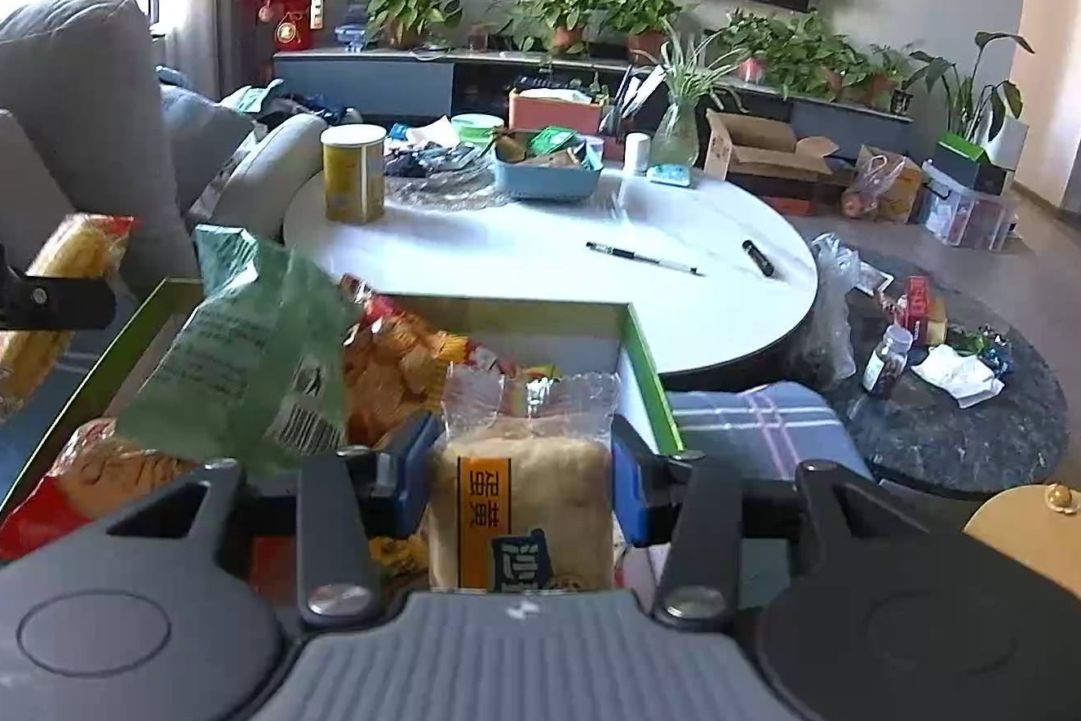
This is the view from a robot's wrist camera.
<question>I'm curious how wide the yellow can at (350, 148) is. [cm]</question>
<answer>Best guess: 6.9 cm.</answer>
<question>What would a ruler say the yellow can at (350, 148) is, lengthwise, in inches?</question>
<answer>I make the yellow can at (350, 148) about 4.6 in.</answer>
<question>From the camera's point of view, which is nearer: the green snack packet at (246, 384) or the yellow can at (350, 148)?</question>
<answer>The green snack packet is closer to the camera.</answer>
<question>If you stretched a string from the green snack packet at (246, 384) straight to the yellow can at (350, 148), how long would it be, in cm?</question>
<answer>I get 51.9 cm.</answer>
